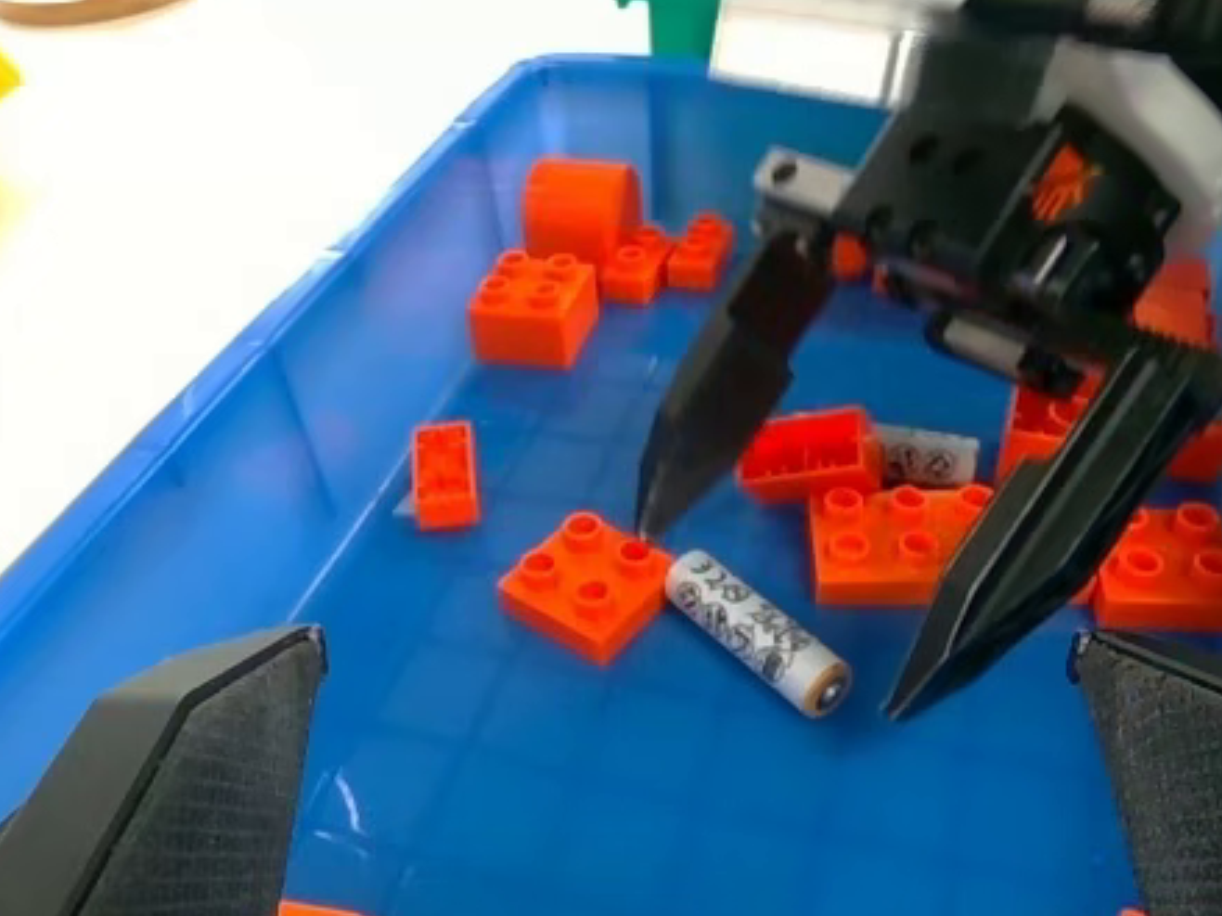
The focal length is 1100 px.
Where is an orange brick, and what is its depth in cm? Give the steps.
Pixel: (533, 310)
Edges: (472, 306), (597, 313)
Apparent size = sqrt((597 - 472)**2 + (313 - 306)**2) = 125 px
Physical size ~ 3.7 cm
Distance = focal length * physical size / apparent size = 1100 * 3.7 / 125 = 32.6 cm
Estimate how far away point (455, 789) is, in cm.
22.2
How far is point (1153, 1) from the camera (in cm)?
15.2
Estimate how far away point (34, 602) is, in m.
0.18
